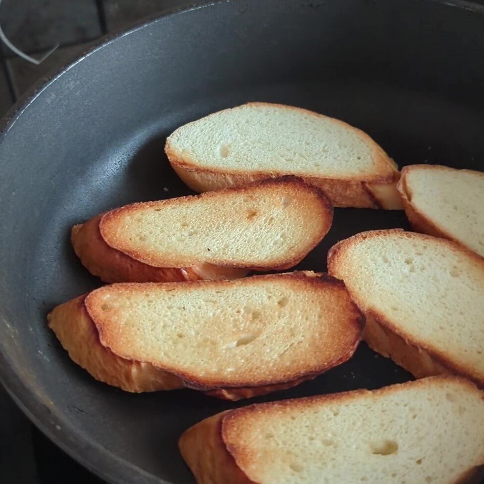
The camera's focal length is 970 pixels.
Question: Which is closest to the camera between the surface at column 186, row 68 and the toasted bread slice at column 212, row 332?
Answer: The toasted bread slice at column 212, row 332.

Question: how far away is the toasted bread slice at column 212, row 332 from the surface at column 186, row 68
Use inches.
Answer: 5.5 in or so.

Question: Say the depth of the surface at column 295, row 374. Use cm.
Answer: Its depth is about 34.5 cm.

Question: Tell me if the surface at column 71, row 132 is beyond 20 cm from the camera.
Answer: Yes.

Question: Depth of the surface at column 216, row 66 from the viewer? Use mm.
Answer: It's roughly 441 mm from the lens.

